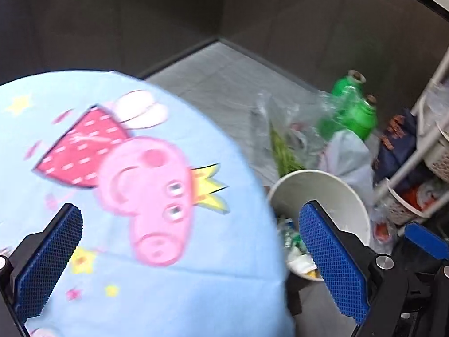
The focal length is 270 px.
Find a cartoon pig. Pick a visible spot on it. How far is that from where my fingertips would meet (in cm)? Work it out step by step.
Where the fingertips would meet: at (192, 203), depth: about 13.1 cm
Cartoon pig: at (146, 183), depth: about 29.9 cm
Ahead = object depth - fingertip depth = 29.9 - 13.1 = 16.8 cm
Right of the fingertips: about -5.2 cm
Down from the fingertips: about 2.2 cm
Distance = sqrt(ahead^2 + right^2 + down^2) = sqrt(16.8^2 + (-5.2)^2 + 2.2^2) = 17.7 cm
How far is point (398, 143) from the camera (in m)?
0.769
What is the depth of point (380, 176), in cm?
81.3
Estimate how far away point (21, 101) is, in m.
0.369
